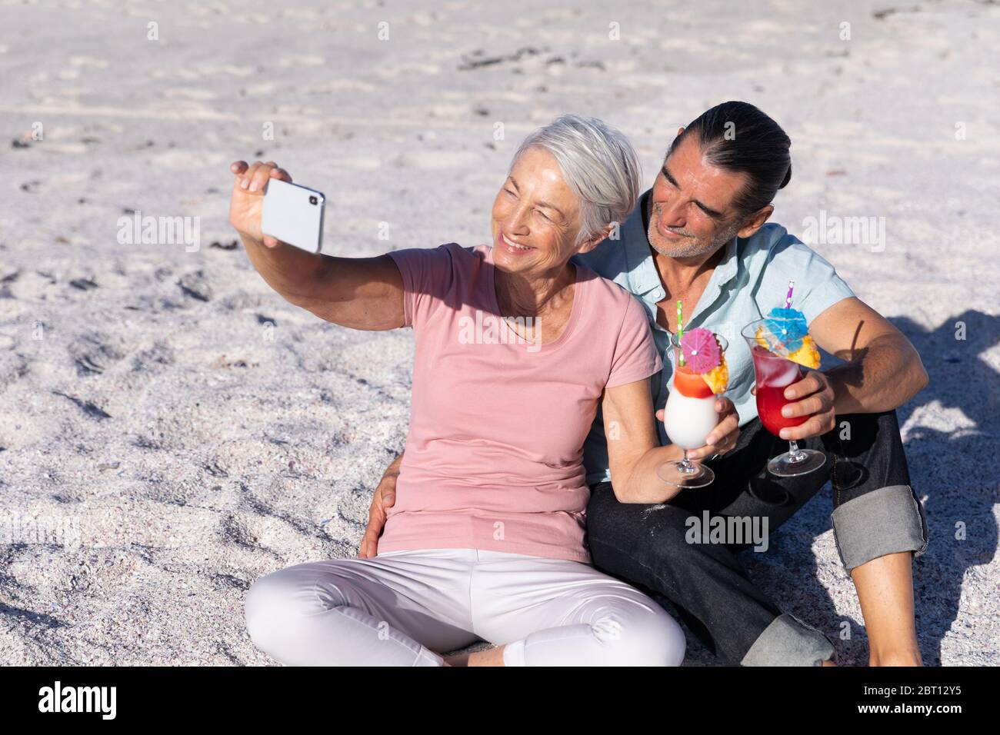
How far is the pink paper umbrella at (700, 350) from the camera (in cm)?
230.5
